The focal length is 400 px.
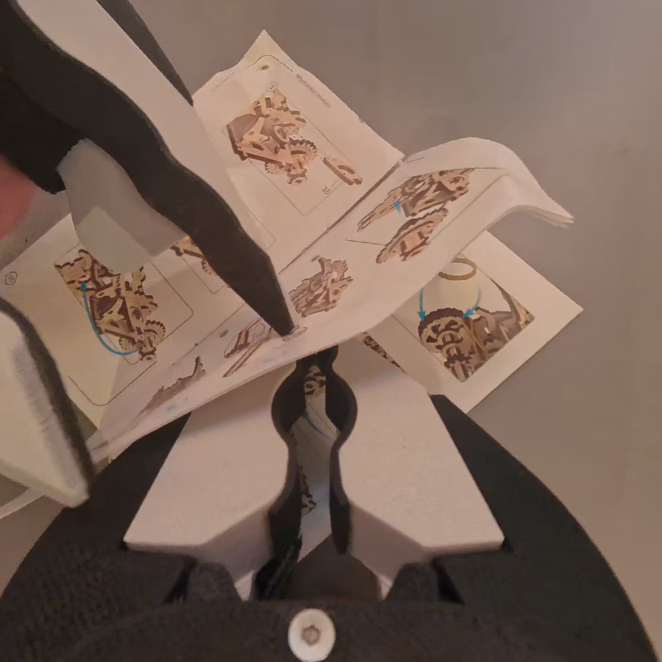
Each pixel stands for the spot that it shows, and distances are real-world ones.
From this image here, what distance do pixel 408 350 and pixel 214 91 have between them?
15.5 centimetres

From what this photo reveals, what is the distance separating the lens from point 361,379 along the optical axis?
0.101 metres

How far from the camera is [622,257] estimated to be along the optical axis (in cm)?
14.7

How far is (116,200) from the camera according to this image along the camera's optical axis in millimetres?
116

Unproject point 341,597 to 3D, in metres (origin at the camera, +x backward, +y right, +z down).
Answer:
(-0.127, 0.003, 0.090)

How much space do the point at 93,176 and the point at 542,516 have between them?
0.445 ft

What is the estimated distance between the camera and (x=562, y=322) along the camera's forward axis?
14.3 centimetres

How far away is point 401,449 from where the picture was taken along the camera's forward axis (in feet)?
0.263

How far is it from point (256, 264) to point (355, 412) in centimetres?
4.6

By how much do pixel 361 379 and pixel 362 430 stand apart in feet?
0.061

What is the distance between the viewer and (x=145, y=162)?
100 millimetres

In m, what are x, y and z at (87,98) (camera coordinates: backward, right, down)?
(-0.097, -0.057, -0.054)

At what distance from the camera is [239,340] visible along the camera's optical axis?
0.147 meters

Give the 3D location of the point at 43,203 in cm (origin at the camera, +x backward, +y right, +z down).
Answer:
(-19.7, -14.1, -6.1)

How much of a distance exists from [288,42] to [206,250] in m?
0.147

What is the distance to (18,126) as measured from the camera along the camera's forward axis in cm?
10.9

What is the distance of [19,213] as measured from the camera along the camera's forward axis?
0.128 m
